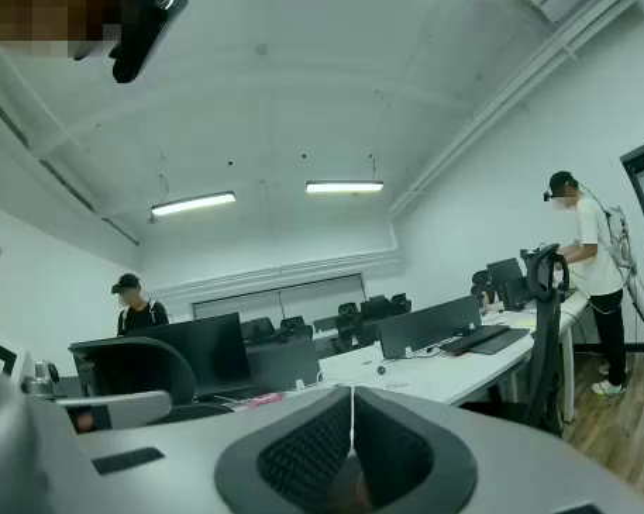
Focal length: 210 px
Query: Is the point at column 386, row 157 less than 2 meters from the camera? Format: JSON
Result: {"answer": false}
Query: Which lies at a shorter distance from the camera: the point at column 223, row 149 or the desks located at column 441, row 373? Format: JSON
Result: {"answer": "desks located at column 441, row 373"}
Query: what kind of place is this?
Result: it's an office-like room with white walls and a wood-look floor.
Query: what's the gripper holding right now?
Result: nothing, it looks empty
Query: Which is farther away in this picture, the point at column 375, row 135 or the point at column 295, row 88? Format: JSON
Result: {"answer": "point at column 375, row 135"}
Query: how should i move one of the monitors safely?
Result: unplug its cables first, then hold it by the frame and stand without pressing on the screen.
